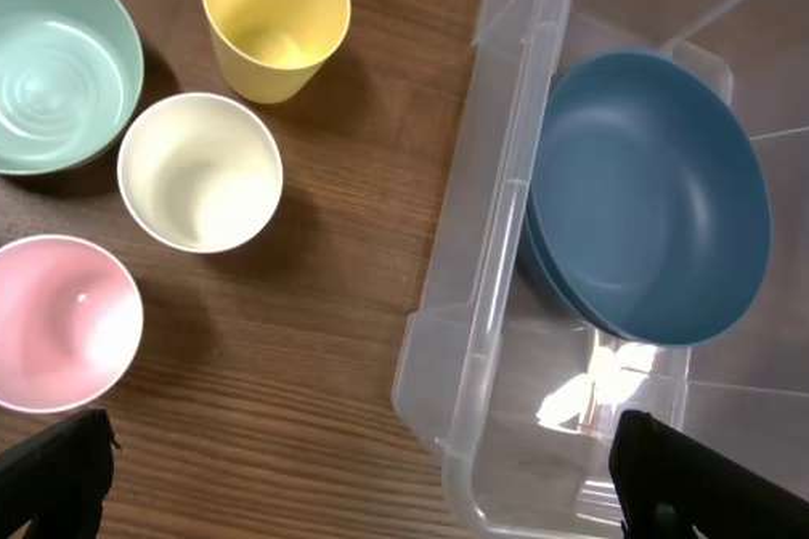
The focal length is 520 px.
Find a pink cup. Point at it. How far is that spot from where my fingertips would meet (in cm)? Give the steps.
Where the fingertips would meet: at (361, 436), depth ≈ 9.5 cm
Pink cup: at (48, 308), depth ≈ 29.5 cm
Ahead = object depth - fingertip depth = 29.5 - 9.5 = 20.0 cm
Right of the fingertips ≈ -18.0 cm
Down from the fingertips ≈ -0.1 cm
Straight-line distance = √(ahead² + right² + down²) = √(20.0² + (-18.0)² + (-0.1)²) = 26.9 cm
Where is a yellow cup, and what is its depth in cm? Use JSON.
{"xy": [276, 2], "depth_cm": 32.2}
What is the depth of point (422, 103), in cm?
37.5
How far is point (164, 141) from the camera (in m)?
0.28
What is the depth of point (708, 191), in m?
0.39
